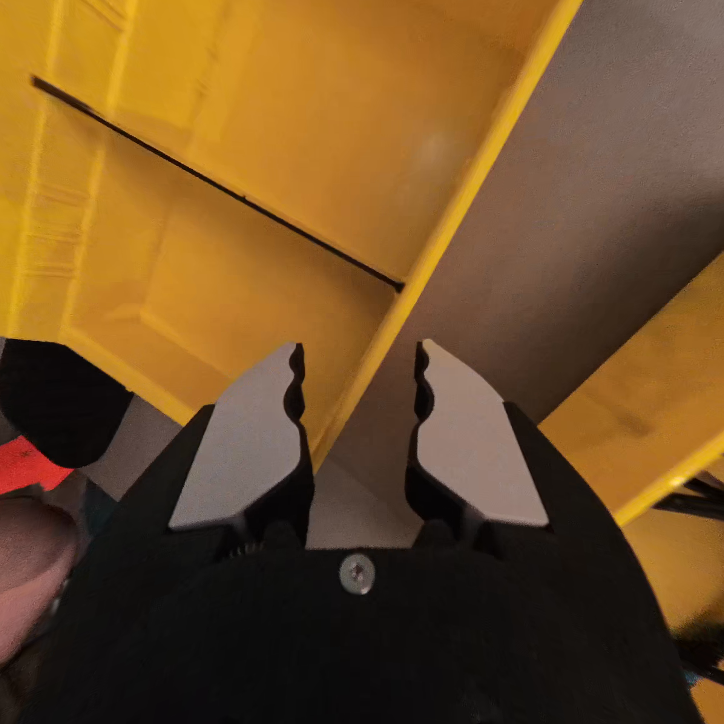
How far do you reckon the surface at (638,164) is from the surface at (303,178)? In metres, please. Round it.
Answer:
0.19 m
Which one is closer up, the surface at (510,281) or the black sleeve cuff at pixel (59,399)?
Answer:
the surface at (510,281)
the surface at (302,154) further than 0.3 m from cam
Return a boolean.
Answer:
false
What's the range from the camera to the surface at (343,166)? In metres, please. Round it.
Answer:
0.19 m
How far away from the viewer does the surface at (303,178) sit? In metres, please. Round it.
Answer:
0.20 m
Give an estimate of the distance between the surface at (55,601) and the black sleeve cuff at pixel (59,399). In metres, please. Round it.
Answer:
0.22 m
What is the distance between the camera and the surface at (638,164)? In metres, please. Round it.
Answer:
0.16 m
